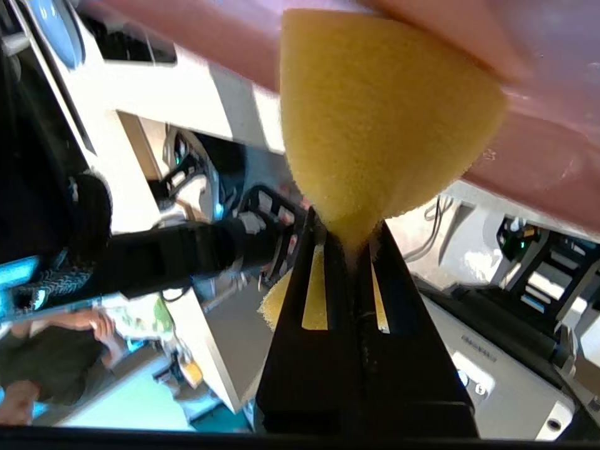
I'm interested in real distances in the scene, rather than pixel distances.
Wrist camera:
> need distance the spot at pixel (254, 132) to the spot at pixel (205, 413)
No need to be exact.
That's roughly 345 cm.
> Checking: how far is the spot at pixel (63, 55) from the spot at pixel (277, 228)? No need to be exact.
Straight line: 72 cm.
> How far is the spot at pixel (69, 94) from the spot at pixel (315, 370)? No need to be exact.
About 132 cm apart.
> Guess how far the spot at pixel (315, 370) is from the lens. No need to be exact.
About 7 cm.
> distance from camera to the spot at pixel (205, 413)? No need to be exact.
Roughly 342 cm.
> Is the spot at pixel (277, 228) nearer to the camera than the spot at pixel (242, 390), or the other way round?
The spot at pixel (277, 228) is in front.
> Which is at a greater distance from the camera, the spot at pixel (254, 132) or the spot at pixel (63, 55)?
That would be the spot at pixel (63, 55).
